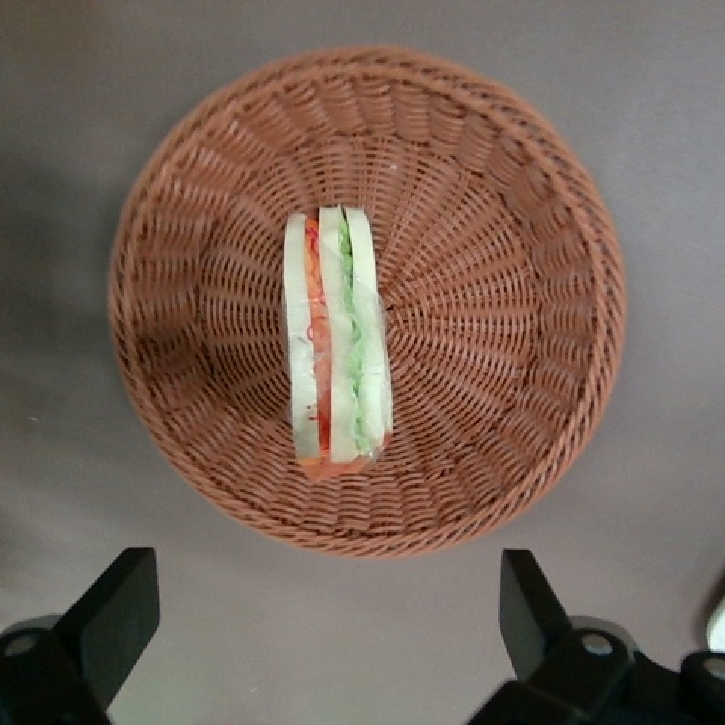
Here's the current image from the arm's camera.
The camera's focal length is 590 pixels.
Q: Do you know how far the fingertips are from the triangular white-bread sandwich at (333, 340) in millimeters?
A: 149 mm
